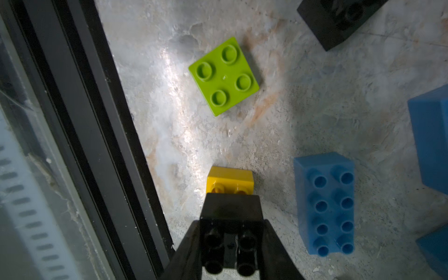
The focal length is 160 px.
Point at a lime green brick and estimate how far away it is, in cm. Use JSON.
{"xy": [221, 73], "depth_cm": 8.9}
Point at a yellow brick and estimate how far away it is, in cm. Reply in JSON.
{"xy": [226, 180], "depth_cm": 10.5}
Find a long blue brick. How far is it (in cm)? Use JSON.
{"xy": [324, 173], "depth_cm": 10.0}
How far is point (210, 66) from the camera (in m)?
0.084
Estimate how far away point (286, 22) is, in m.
0.098
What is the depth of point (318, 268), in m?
0.141
